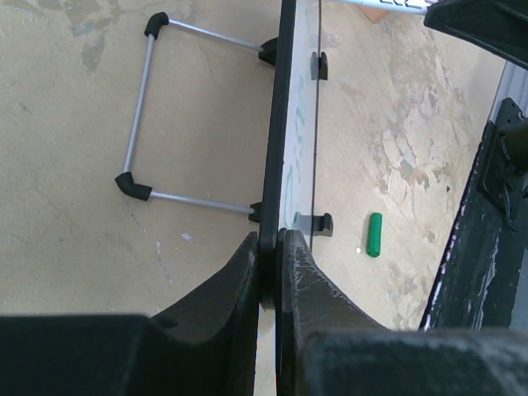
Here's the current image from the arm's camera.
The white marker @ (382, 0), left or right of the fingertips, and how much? The left-right offset of the white marker @ (382, 0) with respect to the end effector is 5.4 cm right.
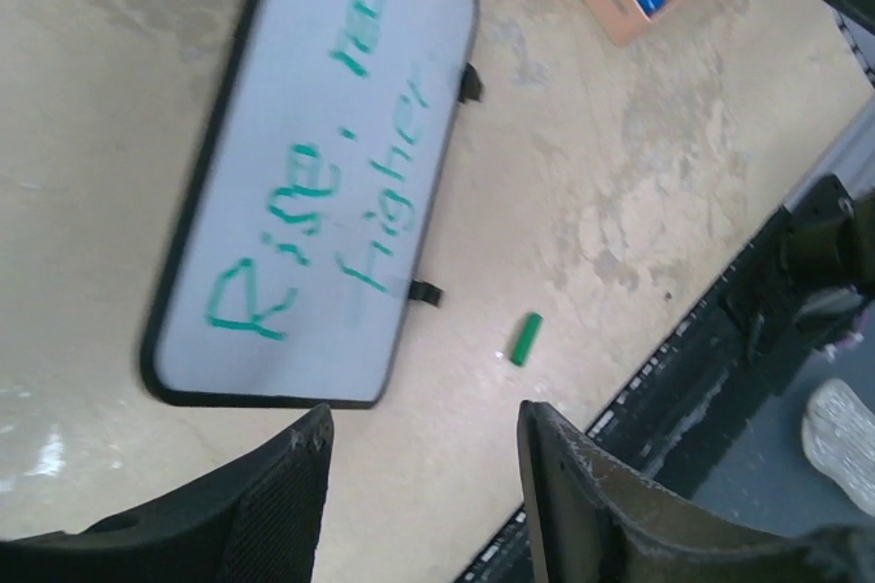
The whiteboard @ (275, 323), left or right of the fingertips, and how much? The left-right offset of the whiteboard @ (275, 323) with respect to the end effector is 7.4 cm left.
